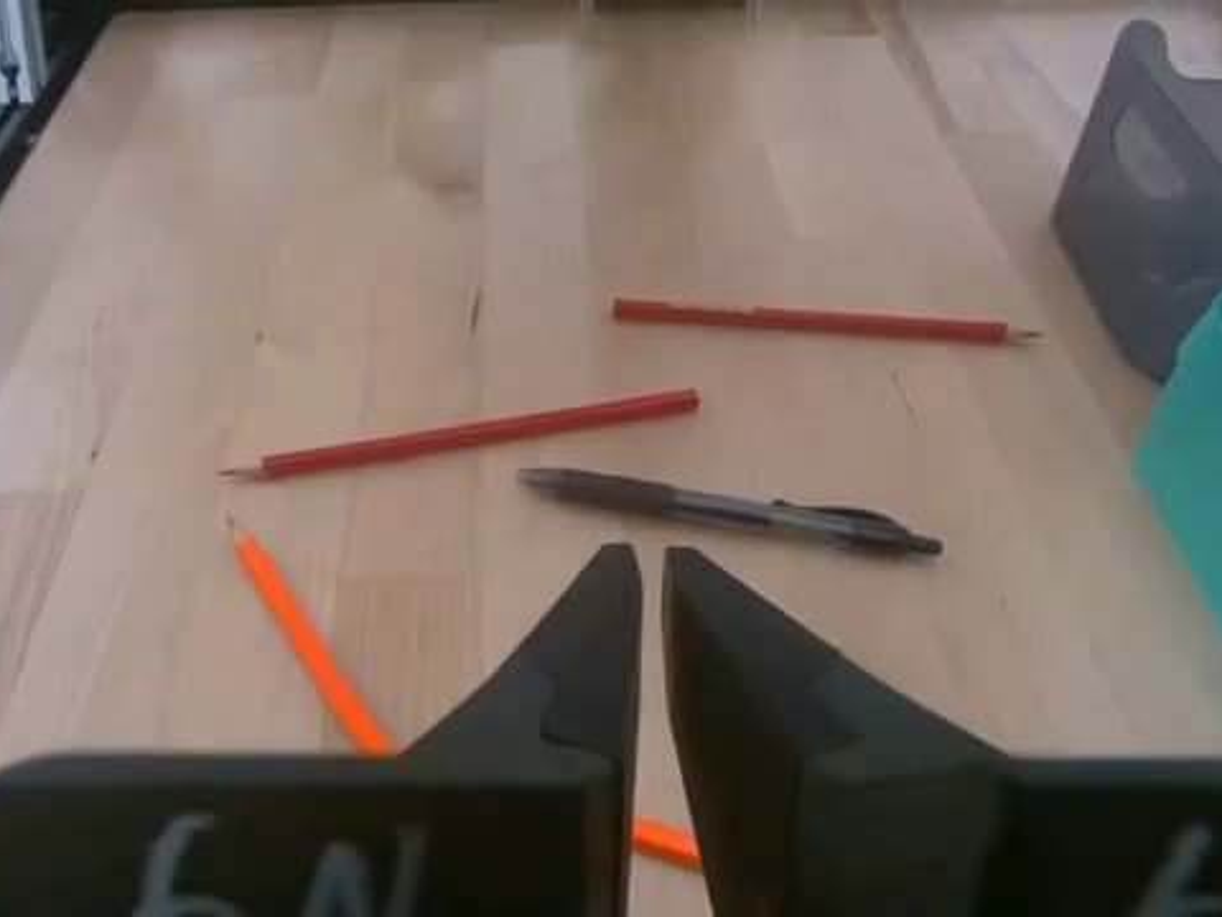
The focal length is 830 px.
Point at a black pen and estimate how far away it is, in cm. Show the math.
Location: (849, 526)
Edge pixels: (519, 480), (937, 540)
Span in the image = √((937 - 519)² + (540 - 480)²) = 422 px
True span ≈ 14.3 cm
Distance = focal length × true span / span in the image = 830 × 14.3 / 422 = 28.1 cm
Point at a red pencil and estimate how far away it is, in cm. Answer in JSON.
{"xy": [635, 309], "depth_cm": 34.4}
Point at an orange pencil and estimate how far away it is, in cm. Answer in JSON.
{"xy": [663, 841], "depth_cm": 22.0}
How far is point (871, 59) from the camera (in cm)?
47.6
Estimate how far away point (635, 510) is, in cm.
28.8
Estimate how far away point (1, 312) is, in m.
0.35
